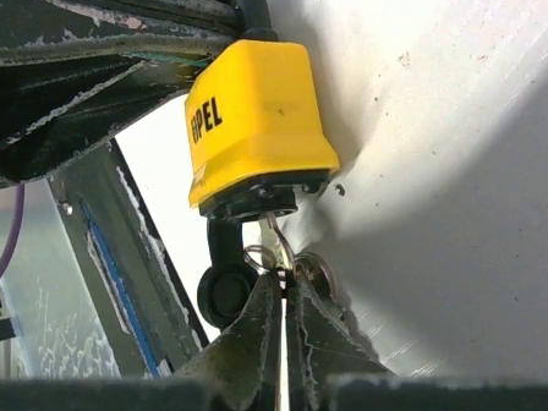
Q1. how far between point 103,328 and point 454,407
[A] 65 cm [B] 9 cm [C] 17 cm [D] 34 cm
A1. D

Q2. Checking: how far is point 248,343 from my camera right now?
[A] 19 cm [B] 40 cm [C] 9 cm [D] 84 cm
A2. C

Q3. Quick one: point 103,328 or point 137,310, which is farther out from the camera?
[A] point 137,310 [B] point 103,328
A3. B

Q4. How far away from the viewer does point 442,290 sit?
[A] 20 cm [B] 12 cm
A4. B

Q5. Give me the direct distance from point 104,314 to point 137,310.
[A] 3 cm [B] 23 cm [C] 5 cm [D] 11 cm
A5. C

